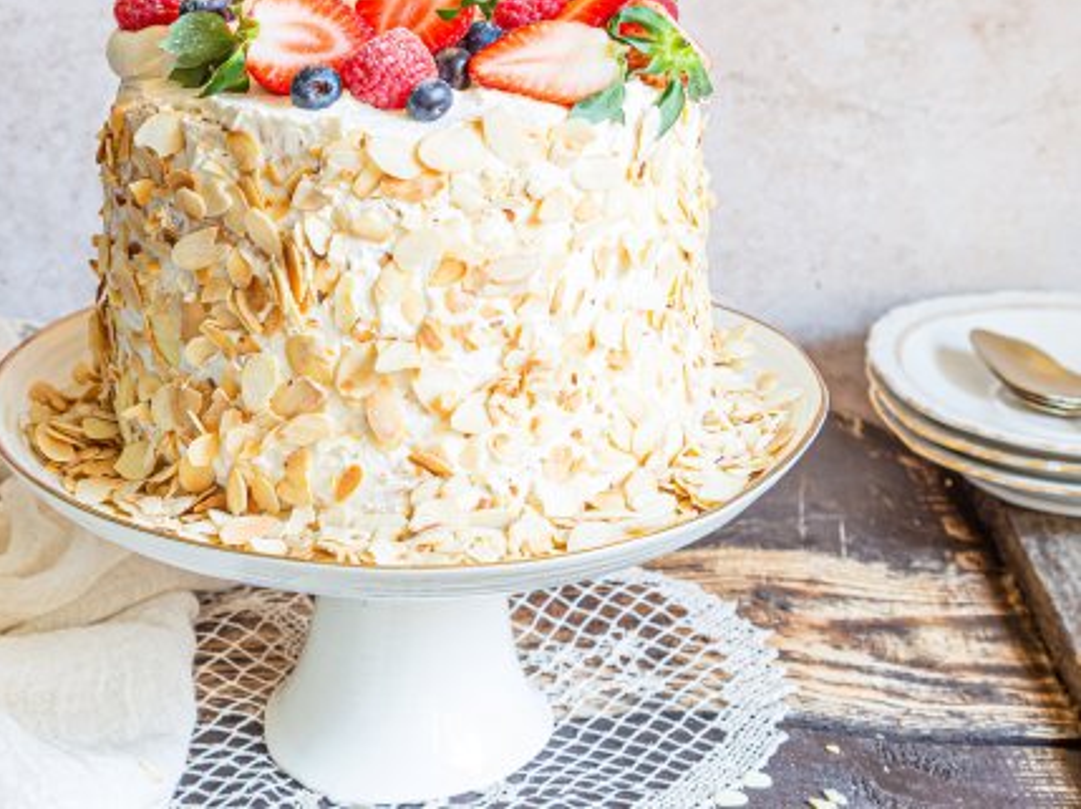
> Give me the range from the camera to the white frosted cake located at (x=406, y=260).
Roughly 71.0 centimeters.
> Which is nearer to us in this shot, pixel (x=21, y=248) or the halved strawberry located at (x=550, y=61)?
Looks like the halved strawberry located at (x=550, y=61).
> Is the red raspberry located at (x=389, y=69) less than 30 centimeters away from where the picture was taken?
no
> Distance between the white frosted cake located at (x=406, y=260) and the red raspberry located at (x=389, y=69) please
Around 4.8 centimeters, point to point.
